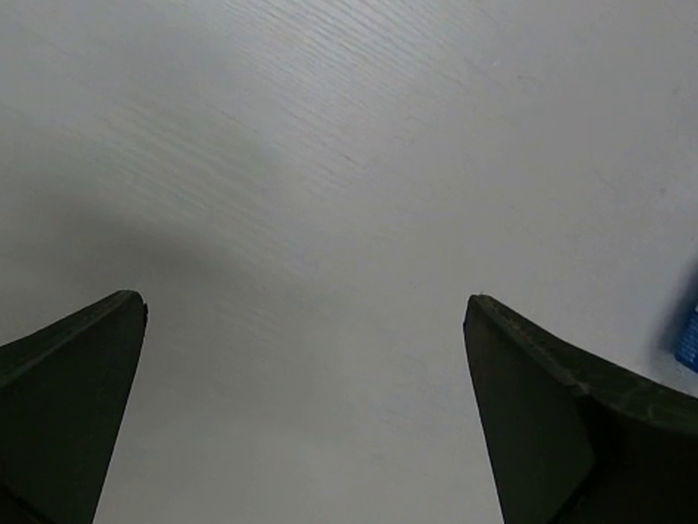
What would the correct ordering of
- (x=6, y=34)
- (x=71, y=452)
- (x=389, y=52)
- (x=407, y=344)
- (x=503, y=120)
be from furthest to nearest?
(x=407, y=344)
(x=503, y=120)
(x=389, y=52)
(x=6, y=34)
(x=71, y=452)

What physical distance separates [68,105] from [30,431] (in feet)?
0.58

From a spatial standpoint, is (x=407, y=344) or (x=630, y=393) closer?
(x=630, y=393)

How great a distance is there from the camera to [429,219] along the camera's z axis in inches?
11.62

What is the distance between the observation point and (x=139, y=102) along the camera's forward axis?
239 mm

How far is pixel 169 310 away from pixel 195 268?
24 mm

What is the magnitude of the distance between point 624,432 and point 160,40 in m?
0.23

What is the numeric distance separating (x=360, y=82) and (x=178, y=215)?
4.04 inches

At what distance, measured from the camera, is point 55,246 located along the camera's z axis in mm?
247

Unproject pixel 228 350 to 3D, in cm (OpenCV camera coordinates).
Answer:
(-6.0, 4.3, 28.6)

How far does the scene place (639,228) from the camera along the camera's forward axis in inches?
13.21

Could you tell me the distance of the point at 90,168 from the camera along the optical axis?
0.24 meters

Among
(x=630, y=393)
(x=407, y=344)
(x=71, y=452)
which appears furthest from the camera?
(x=407, y=344)

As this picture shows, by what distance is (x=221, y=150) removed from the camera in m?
0.26

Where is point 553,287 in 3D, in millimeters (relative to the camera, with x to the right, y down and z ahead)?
(115, 14, 331)

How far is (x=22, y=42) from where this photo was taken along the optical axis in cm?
21.9

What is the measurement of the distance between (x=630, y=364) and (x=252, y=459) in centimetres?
23.6

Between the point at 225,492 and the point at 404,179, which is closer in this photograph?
the point at 404,179

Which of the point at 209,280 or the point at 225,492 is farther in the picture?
the point at 225,492

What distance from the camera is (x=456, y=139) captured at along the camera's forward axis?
286 mm

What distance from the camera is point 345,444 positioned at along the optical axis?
325 millimetres

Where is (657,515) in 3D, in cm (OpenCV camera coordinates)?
(3.4, 2.8, 6.6)

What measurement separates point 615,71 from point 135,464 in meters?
0.32
